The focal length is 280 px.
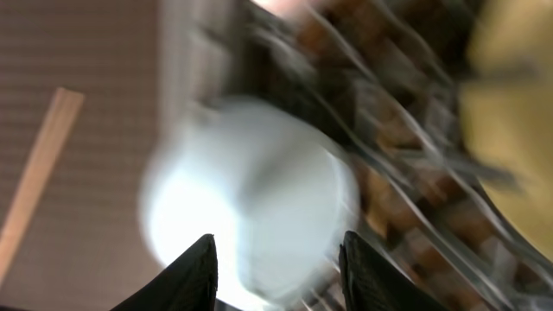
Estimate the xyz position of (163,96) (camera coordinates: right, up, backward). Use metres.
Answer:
(-0.097, 0.051, -0.246)

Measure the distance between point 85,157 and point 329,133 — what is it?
0.754 ft

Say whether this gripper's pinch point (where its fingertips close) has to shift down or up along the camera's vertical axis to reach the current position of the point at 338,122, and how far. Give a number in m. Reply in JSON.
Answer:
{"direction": "up", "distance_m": 0.060}

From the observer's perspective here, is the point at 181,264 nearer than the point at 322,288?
Yes

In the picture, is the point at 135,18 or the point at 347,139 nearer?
the point at 347,139

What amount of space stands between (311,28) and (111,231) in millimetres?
259

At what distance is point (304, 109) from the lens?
8.62 inches

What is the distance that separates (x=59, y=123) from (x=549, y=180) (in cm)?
38.1

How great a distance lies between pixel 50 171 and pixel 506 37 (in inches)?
15.46

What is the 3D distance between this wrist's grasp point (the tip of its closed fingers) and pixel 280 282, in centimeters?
5.4

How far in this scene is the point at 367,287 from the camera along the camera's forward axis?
6.9 cm

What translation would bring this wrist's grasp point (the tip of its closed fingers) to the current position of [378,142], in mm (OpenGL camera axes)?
(79, 44, -118)

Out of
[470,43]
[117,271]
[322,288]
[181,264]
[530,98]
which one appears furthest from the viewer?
[117,271]

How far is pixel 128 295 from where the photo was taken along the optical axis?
0.273m

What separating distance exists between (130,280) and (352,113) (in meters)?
0.259

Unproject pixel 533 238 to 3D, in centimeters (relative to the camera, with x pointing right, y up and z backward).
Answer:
(13.5, -4.4, -14.5)

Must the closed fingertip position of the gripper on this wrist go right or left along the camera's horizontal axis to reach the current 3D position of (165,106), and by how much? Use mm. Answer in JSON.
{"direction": "left", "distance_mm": 95}

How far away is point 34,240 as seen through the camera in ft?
0.941

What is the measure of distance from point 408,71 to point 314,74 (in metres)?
0.068

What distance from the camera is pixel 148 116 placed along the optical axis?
9.85 inches

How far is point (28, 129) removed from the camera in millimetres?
274

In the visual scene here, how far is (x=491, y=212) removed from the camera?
0.205 meters

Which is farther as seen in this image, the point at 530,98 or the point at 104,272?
the point at 104,272

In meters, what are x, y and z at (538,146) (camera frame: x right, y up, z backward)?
(0.158, 0.005, -0.165)

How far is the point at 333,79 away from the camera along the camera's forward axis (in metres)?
0.213

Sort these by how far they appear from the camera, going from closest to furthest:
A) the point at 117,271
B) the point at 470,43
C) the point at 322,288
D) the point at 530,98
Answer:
the point at 530,98
the point at 470,43
the point at 322,288
the point at 117,271

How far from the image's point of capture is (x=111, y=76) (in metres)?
0.253
